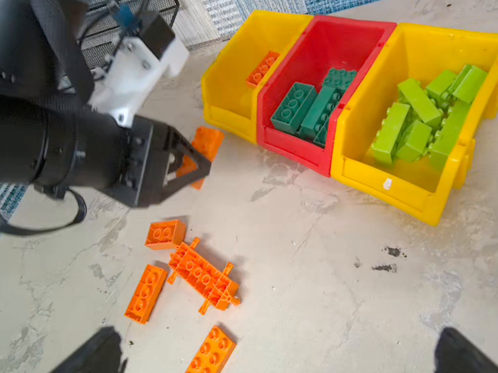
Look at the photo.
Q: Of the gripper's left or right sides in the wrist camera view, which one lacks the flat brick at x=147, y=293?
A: right
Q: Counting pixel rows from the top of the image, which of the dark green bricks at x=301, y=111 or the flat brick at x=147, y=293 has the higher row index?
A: the flat brick
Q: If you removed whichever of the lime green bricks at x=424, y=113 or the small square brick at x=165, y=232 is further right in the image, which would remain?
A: the small square brick
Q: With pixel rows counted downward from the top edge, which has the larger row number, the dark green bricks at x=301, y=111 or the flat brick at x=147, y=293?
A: the flat brick
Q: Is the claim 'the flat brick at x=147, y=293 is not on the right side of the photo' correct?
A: yes
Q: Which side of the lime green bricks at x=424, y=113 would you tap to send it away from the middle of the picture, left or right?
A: left
